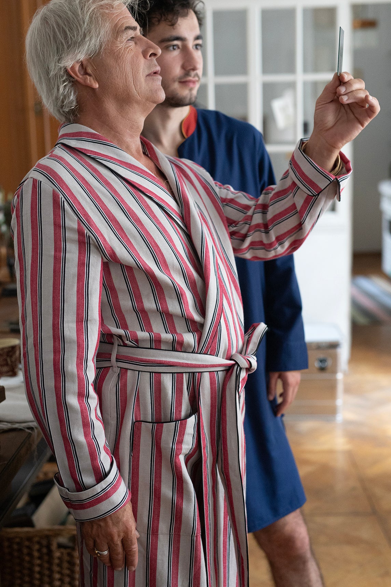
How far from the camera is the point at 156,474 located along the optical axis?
1.04 m

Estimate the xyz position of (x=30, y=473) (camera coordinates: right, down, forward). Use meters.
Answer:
(-0.38, 0.41, 1.37)

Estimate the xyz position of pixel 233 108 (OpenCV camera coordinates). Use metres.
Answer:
(0.24, -1.17, 3.77)

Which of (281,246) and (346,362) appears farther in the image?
(346,362)

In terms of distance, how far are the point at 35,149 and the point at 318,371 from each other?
2124 millimetres

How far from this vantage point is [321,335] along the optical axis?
3.24 m

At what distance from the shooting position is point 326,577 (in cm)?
202

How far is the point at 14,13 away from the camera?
11.2 ft

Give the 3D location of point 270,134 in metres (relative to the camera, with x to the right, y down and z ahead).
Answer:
(0.48, -1.02, 3.78)

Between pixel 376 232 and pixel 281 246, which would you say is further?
pixel 376 232

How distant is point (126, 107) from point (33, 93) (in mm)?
2761

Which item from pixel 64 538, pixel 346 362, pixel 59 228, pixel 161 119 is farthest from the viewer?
pixel 346 362

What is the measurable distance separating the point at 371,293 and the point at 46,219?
17.7ft

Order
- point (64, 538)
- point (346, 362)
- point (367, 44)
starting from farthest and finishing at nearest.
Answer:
point (367, 44)
point (346, 362)
point (64, 538)

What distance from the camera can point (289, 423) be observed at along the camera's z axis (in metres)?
3.25

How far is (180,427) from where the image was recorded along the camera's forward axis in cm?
104

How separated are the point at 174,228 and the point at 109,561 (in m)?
0.58

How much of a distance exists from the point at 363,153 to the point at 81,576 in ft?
24.7

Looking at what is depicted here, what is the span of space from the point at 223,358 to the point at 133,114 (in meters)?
0.48

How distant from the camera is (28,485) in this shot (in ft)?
4.41

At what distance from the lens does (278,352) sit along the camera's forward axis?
1562 mm

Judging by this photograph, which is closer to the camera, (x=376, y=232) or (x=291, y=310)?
(x=291, y=310)

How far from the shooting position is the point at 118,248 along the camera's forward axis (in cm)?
96
